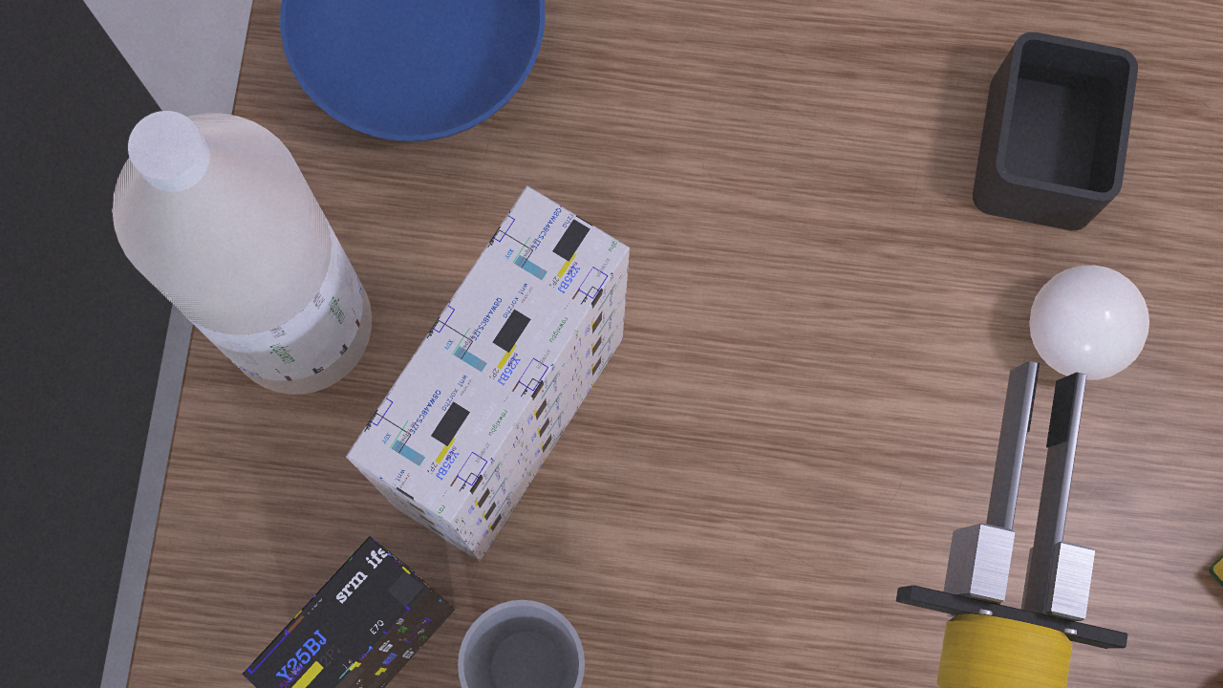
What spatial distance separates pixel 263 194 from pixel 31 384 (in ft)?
2.451

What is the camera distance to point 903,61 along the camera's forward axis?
1012 mm

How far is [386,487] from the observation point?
796 mm

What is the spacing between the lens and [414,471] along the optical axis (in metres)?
0.752

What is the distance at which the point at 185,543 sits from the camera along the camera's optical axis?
37.04 inches

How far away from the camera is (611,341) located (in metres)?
0.927

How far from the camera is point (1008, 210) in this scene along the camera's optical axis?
0.977 m

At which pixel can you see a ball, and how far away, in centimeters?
(1089, 322), 90.9 centimeters

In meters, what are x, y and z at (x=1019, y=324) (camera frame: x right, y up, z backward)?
(0.245, 0.012, -0.975)

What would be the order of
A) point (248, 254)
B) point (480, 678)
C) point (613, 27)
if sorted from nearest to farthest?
point (248, 254), point (480, 678), point (613, 27)

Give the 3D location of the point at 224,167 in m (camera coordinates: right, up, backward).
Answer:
(-0.167, 0.076, -0.696)

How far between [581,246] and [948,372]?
29.5cm

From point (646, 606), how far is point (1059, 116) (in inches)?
15.54

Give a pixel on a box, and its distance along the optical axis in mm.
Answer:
(354, 627), 764 mm

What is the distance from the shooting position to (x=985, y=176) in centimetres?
96.0

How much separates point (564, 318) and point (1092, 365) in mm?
332

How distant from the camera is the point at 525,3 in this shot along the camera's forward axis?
0.991 m

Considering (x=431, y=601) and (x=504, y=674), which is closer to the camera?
(x=431, y=601)

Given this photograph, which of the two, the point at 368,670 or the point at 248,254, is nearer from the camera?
the point at 248,254
